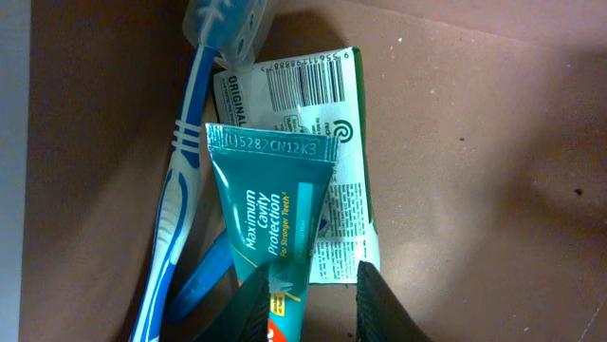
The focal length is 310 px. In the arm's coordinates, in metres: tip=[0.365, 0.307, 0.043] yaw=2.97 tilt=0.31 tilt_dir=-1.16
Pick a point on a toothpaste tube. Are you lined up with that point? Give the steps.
Toothpaste tube: pixel (272, 165)
Where the gripper would land: (302, 277)
Gap right in the picture ≈ -0.008 m
Gap up in the picture ≈ 0.036 m
Picture right, in the arm's axes = (cos(yaw), sin(yaw)) = (cos(2.97), sin(2.97)) = (-0.985, 0.171)
Picture up, in the arm's axes = (-sin(yaw), cos(yaw)) = (-0.171, -0.985)
Move = gap right * picture right + gap up * picture up = -0.008 * (-0.985, 0.171) + 0.036 * (-0.171, -0.985) = (0.002, -0.037) m
Target = tip + move = (0.365, 0.307) + (0.002, -0.037) = (0.367, 0.270) m
Distance to move = sqrt(0.002^2 + (-0.037)^2) = 0.037 m
Lined up (within 0.02 m)? 0.037 >= 0.02, so no
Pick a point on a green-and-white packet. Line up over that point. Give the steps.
Green-and-white packet: pixel (298, 94)
Where the gripper would land: (302, 277)
Gap right in the picture ≈ -0.004 m
Gap up in the picture ≈ 0.058 m
Picture right, in the arm's axes = (cos(yaw), sin(yaw)) = (cos(2.97), sin(2.97)) = (-0.985, 0.171)
Picture up, in the arm's axes = (-sin(yaw), cos(yaw)) = (-0.171, -0.985)
Move = gap right * picture right + gap up * picture up = -0.004 * (-0.985, 0.171) + 0.058 * (-0.171, -0.985) = (-0.006, -0.058) m
Target = tip + move = (0.365, 0.307) + (-0.006, -0.058) = (0.359, 0.249) m
Distance to move = sqrt((-0.006)^2 + (-0.058)^2) = 0.058 m
Lined up before moving (within 0.02 m)? 0.058 >= 0.02, so no
